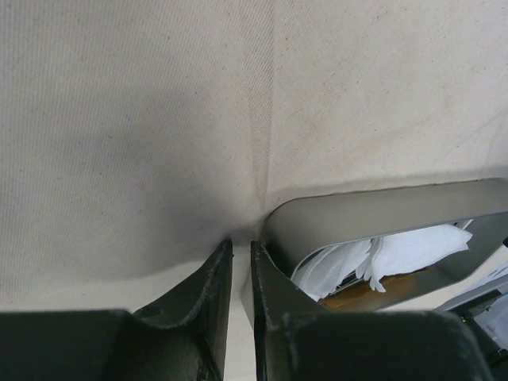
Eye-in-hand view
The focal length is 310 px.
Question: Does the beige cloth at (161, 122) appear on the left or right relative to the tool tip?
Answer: Left.

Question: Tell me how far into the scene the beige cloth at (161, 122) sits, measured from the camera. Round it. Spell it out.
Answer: Ten centimetres.

